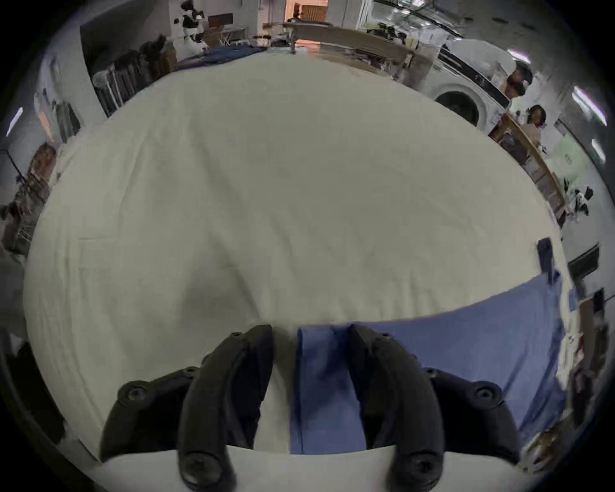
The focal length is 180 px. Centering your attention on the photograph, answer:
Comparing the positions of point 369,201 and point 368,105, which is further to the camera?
point 368,105

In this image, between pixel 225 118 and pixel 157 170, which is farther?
pixel 225 118

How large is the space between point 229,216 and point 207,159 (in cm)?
7.5

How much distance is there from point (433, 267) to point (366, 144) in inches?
5.74

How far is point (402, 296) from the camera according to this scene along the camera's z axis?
11.4cm

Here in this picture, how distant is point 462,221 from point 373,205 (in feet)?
0.381

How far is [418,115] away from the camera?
0.243 m

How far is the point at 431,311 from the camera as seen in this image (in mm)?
116

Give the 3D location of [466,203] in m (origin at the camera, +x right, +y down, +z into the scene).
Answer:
(0.196, -0.053, 0.166)

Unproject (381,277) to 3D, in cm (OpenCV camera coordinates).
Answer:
(5.1, 2.2, 11.8)

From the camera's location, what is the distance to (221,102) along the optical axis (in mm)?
196

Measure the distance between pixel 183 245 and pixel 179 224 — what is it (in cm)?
1.9

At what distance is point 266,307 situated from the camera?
0.342ft

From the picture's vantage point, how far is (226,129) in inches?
6.54

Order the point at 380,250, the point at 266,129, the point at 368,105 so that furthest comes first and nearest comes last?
1. the point at 368,105
2. the point at 266,129
3. the point at 380,250

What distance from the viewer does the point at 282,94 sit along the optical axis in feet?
0.682

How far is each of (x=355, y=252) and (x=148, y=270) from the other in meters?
0.155

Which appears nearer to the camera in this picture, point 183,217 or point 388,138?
point 183,217

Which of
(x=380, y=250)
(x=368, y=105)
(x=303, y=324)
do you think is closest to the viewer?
(x=303, y=324)

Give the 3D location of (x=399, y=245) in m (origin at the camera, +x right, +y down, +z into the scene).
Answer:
(0.071, -0.001, 0.130)

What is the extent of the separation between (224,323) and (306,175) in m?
0.128

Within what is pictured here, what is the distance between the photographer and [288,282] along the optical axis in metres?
0.111

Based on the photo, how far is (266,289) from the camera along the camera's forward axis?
108 mm
